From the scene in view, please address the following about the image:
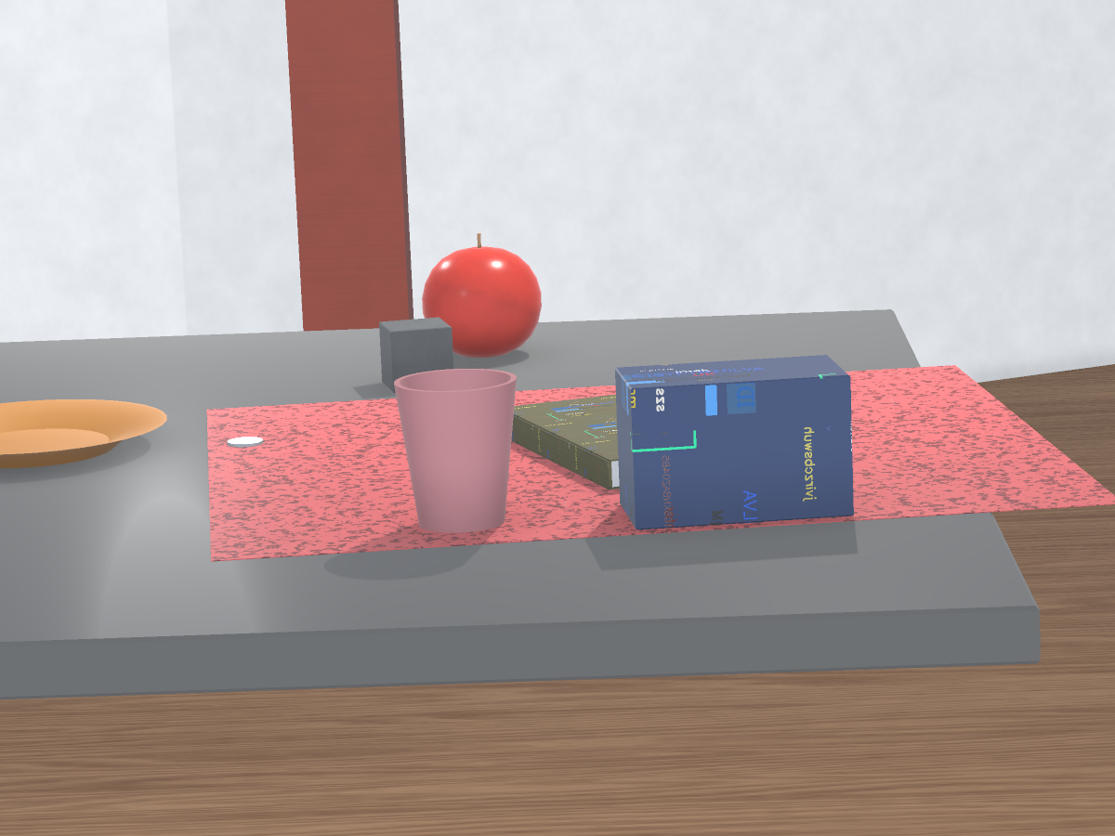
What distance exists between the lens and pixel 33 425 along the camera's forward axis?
7.227 feet

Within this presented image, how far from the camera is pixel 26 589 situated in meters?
1.800

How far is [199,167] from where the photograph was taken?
189.74 inches

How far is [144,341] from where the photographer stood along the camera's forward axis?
2.530 metres

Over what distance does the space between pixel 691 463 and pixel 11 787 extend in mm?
1808

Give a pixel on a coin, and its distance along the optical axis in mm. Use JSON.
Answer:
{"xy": [244, 441], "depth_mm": 2142}

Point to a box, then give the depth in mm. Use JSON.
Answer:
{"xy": [734, 441], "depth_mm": 1870}

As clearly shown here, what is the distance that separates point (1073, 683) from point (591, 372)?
154.2 cm

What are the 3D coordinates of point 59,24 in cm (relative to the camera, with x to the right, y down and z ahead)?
(-67.9, -53.7, 470.0)

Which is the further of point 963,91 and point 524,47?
point 963,91

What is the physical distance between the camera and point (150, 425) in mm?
2144

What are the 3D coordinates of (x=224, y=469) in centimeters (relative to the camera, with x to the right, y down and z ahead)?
(-20.1, 3.1, 207.3)

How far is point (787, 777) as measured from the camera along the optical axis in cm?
345.5

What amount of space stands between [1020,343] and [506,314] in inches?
125.18

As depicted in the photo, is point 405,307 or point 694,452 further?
point 405,307

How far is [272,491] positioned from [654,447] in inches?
10.29

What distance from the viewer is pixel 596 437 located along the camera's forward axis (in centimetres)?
203.4

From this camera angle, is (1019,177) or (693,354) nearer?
(693,354)

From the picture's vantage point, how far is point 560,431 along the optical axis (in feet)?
6.748
